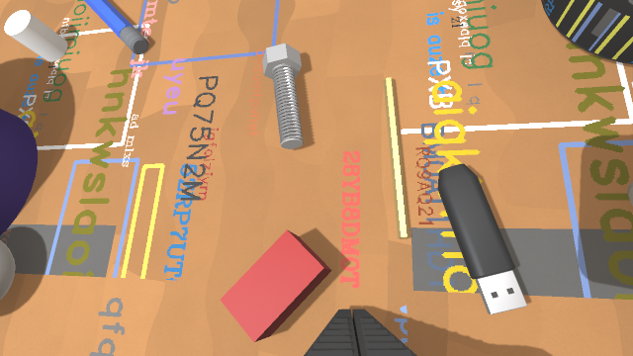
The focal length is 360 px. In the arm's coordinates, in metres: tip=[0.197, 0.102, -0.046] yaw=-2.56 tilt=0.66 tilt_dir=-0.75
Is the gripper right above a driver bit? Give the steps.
Driver bit: at (396, 160)
Going straight down, the gripper lands at: (352, 319)
Error right in the picture ≈ 0.020 m
Error up in the picture ≈ 0.060 m
Picture right, in the arm's axes = (cos(yaw), sin(yaw)) = (cos(-2.56), sin(-2.56)) = (-0.836, -0.549)
Picture up, in the arm's axes = (-sin(yaw), cos(yaw)) = (0.549, -0.836)
Move = error right × picture right + error up × picture up = 0.020 × (-0.836, -0.549) + 0.060 × (0.549, -0.836) = (0.016, -0.061) m
New position = tip + move = (0.197, 0.102) + (0.016, -0.061) = (0.213, 0.041) m
Length of the move = √(0.016² + (-0.061)²) = 0.063 m
Lined up (within 0.02 m)? 0.063 ≥ 0.02, so no
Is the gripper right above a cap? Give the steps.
Cap: at (36, 36)
Going straight down, the gripper lands at: (352, 319)
Error right in the picture ≈ -0.161 m
Error up in the picture ≈ 0.142 m
Picture right, in the arm's axes = (cos(yaw), sin(yaw)) = (cos(-2.56), sin(-2.56)) = (-0.836, -0.549)
Picture up, in the arm's axes = (-sin(yaw), cos(yaw)) = (0.549, -0.836)
Move = error right × picture right + error up × picture up = -0.161 × (-0.836, -0.549) + 0.142 × (0.549, -0.836) = (0.213, -0.030) m
New position = tip + move = (0.197, 0.102) + (0.213, -0.030) = (0.410, 0.072) m
Length of the move = √(0.213² + (-0.030)²) = 0.215 m
Lined up (within 0.02 m)? 0.215 ≥ 0.02, so no
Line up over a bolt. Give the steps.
Bolt: at (286, 99)
Going straight down, the gripper lands at: (352, 319)
Error right in the picture ≈ -0.024 m
Error up in the picture ≈ 0.089 m
Picture right, in the arm's axes = (cos(yaw), sin(yaw)) = (cos(-2.56), sin(-2.56)) = (-0.836, -0.549)
Picture up, in the arm's axes = (-sin(yaw), cos(yaw)) = (0.549, -0.836)
Move = error right × picture right + error up × picture up = -0.024 × (-0.836, -0.549) + 0.089 × (0.549, -0.836) = (0.069, -0.061) m
New position = tip + move = (0.197, 0.102) + (0.069, -0.061) = (0.266, 0.041) m
Length of the move = √(0.069² + (-0.061)²) = 0.092 m
Lined up to begin with (within 0.02 m)? 0.092 ≥ 0.02, so no
